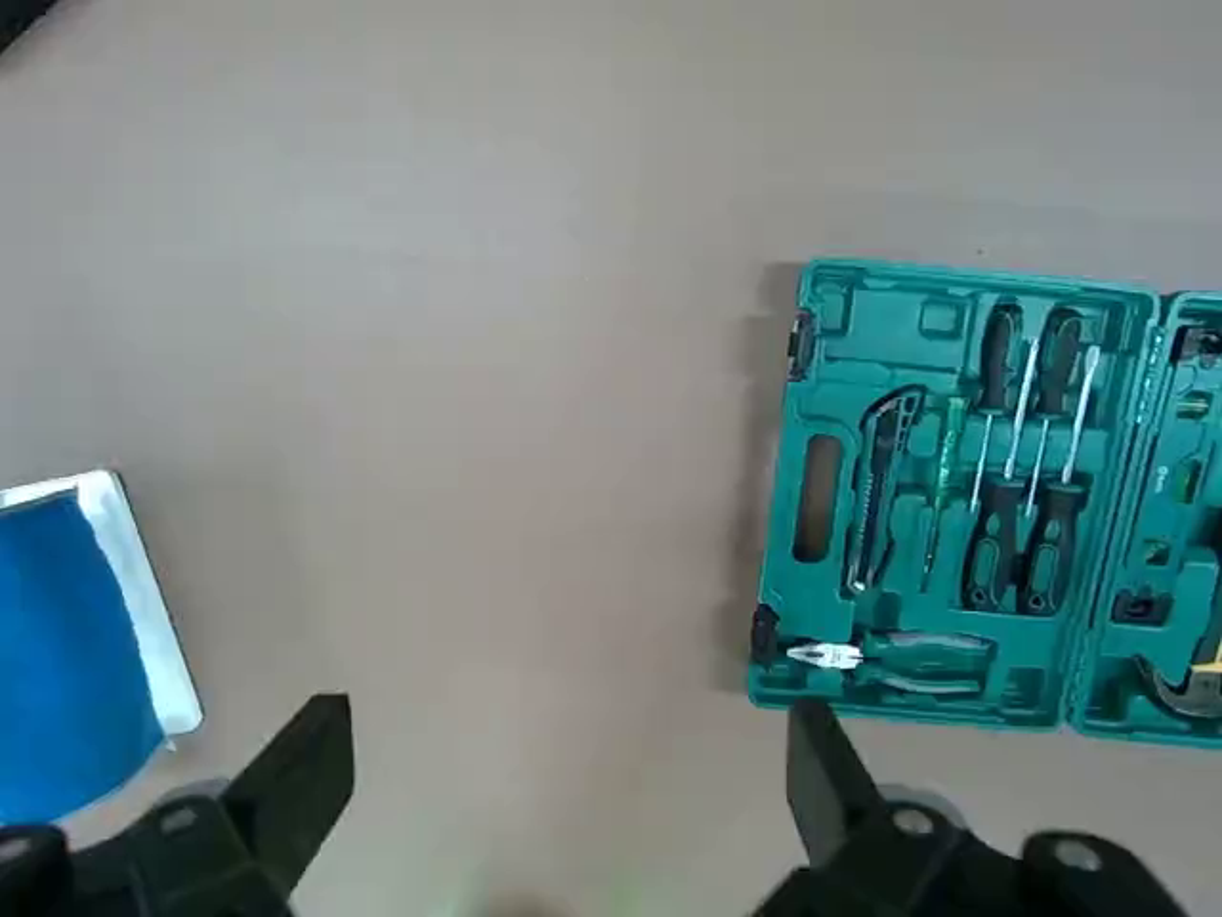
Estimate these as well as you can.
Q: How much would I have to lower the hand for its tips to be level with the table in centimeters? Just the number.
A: 44.2
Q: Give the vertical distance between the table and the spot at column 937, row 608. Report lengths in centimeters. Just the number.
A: 2.3
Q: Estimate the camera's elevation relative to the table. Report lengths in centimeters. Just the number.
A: 58.3
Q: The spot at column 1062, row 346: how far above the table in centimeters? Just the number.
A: 2.6
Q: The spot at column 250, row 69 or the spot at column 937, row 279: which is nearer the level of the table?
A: spot at column 250, row 69
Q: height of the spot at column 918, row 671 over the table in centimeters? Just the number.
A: 1.9
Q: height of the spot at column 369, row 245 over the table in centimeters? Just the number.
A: 0.0
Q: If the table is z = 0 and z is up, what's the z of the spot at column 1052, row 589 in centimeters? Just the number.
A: 2.8
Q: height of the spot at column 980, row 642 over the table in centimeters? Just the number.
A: 2.1
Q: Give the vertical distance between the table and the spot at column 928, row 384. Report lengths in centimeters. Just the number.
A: 1.9
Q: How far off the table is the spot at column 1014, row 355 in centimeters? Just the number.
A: 2.3
